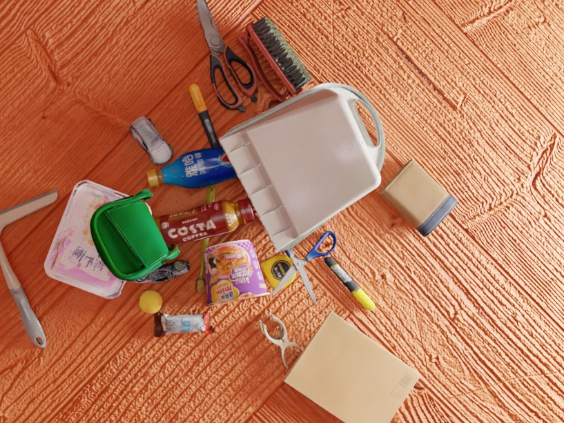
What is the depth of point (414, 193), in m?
1.105
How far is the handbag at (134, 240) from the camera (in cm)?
101.6
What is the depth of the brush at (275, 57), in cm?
108.8
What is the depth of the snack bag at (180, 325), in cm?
109.7
